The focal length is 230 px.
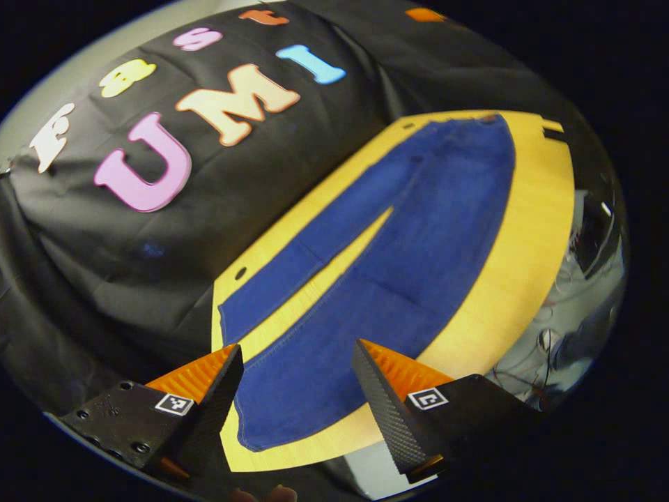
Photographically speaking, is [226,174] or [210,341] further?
[210,341]

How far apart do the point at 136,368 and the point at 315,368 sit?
63.8 centimetres

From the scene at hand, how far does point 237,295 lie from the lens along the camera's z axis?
0.53 meters

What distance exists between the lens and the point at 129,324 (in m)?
0.50

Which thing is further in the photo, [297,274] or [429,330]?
[297,274]

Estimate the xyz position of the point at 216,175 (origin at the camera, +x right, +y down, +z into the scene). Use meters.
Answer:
(-0.338, -0.259, 0.555)

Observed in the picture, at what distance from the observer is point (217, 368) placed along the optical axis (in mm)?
94

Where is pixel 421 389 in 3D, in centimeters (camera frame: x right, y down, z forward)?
(4.5, 7.1, 7.9)

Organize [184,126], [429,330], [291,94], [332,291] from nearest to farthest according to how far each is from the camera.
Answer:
[429,330] < [332,291] < [184,126] < [291,94]

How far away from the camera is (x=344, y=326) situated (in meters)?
0.29

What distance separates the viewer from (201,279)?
670 mm

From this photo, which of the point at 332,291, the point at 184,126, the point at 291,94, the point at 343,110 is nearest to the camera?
the point at 332,291

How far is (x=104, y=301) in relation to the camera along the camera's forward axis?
1.395 ft

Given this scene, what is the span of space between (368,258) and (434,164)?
30.2cm

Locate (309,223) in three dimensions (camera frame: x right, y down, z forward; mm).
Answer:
(-66, -83, 582)

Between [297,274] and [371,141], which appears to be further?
[371,141]

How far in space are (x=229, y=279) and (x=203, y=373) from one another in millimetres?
619

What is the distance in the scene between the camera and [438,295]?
0.799ft

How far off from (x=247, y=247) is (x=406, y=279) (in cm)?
58.3

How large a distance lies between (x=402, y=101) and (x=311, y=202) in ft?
2.39

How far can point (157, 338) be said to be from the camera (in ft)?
1.85

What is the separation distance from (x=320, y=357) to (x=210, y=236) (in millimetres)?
562

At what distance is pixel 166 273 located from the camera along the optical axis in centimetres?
57.8
